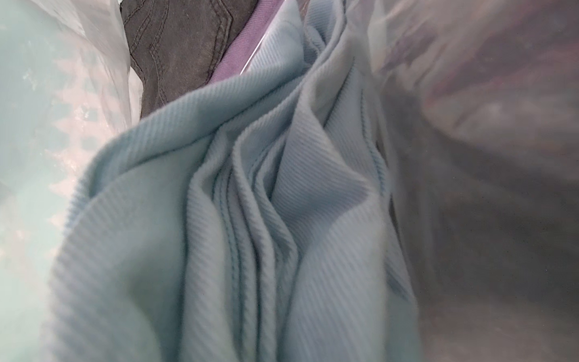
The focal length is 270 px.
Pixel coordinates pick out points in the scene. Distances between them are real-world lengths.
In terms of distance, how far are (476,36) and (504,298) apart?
110 mm

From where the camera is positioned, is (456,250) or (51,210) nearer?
(456,250)

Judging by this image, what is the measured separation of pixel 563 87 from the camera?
12.1 cm

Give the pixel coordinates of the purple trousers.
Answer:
(247, 50)

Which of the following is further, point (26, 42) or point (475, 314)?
point (26, 42)

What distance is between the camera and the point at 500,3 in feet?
0.441

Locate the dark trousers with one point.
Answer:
[179, 21]

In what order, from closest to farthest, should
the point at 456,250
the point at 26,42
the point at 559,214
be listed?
the point at 559,214 < the point at 456,250 < the point at 26,42

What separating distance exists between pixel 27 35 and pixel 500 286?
75.4 centimetres

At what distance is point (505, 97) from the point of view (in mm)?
132

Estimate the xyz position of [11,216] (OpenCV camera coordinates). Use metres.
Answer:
(-0.505, 0.061, 0.423)

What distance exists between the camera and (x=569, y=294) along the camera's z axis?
118 mm

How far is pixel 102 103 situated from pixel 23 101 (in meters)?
0.137

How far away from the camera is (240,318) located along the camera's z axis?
0.071m

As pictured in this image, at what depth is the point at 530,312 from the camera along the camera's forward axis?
0.125m

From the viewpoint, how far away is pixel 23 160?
44.2cm

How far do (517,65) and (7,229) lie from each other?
680 millimetres

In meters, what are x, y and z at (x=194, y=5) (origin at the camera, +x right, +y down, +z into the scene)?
(-0.090, -0.153, 0.243)

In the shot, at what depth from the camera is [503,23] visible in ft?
0.438
